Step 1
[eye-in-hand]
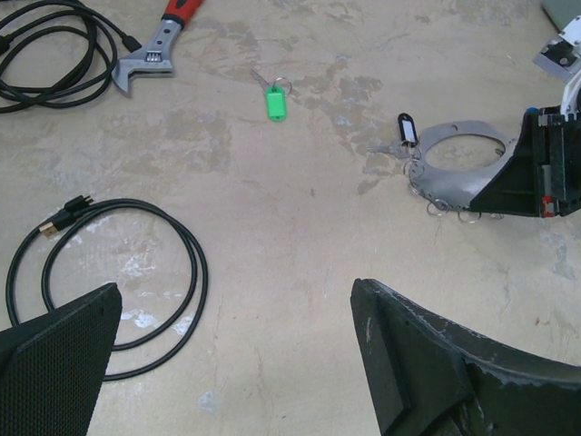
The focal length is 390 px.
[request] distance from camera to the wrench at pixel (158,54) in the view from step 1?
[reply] The depth is 449 mm.
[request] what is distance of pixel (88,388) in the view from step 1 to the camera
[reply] Roughly 105 mm from the viewpoint.
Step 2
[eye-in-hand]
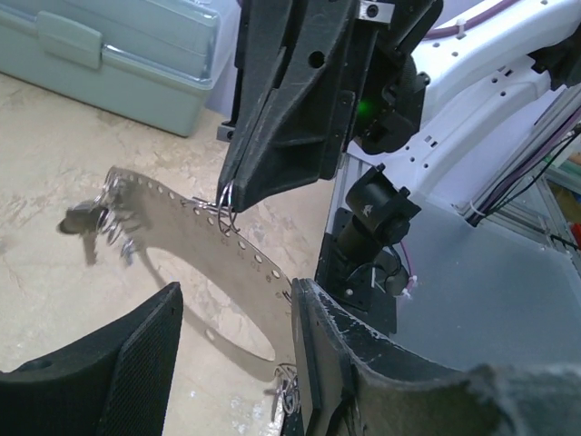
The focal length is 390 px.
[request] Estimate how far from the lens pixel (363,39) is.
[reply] Depth: 214 mm.
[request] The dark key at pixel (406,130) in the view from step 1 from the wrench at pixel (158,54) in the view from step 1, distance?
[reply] approx 311 mm
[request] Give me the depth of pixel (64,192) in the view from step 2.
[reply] Approximately 487 mm.
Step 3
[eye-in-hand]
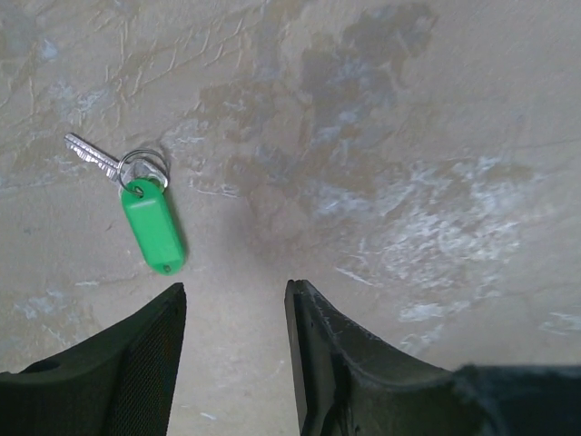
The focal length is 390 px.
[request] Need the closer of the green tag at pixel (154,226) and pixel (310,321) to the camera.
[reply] Pixel (310,321) sits closer.
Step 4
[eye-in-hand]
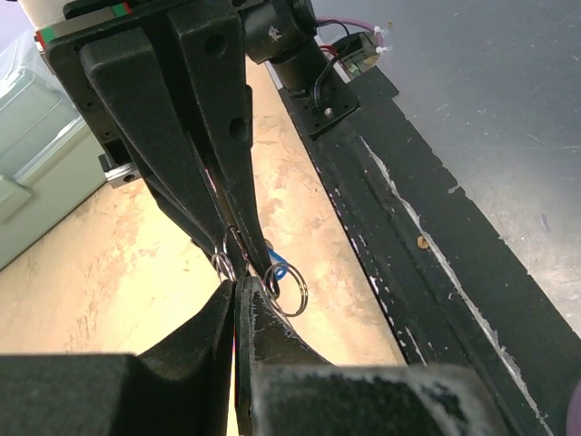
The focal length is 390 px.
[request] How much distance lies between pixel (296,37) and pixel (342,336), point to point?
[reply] My estimate is 314 mm.
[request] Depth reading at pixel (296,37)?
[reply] Around 427 mm.
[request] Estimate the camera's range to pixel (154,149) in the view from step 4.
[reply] Looks like 134 mm.
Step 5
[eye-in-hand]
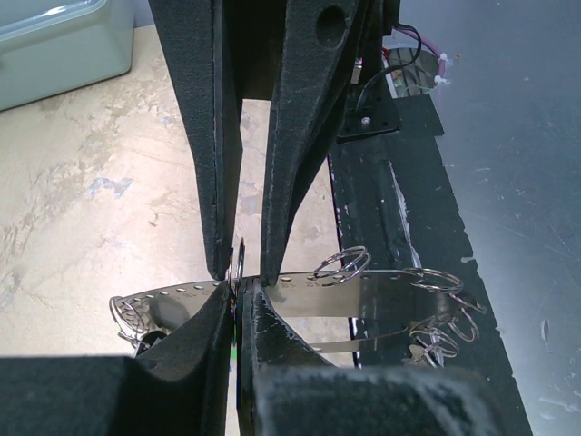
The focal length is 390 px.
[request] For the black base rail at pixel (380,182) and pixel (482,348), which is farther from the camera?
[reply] The black base rail at pixel (380,182), it's more distant.
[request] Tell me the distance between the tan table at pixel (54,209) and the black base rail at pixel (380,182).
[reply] About 381 mm.
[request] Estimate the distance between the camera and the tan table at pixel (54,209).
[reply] Close to 453 mm.
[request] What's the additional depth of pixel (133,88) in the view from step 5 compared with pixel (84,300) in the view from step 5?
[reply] Approximately 179 mm.
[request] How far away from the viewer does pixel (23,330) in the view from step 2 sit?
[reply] Approximately 354 mm.
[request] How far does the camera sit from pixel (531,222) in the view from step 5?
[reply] The depth is 354 mm.
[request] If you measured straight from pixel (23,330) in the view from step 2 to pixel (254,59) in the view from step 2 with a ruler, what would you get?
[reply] Close to 347 mm.
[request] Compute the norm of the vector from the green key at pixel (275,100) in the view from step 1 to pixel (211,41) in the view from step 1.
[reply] Approximately 121 mm.
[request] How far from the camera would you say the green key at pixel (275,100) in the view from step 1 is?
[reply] The green key at pixel (275,100) in the view from step 1 sits about 465 mm away.
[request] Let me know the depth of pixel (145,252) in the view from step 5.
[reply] Looks like 402 mm.
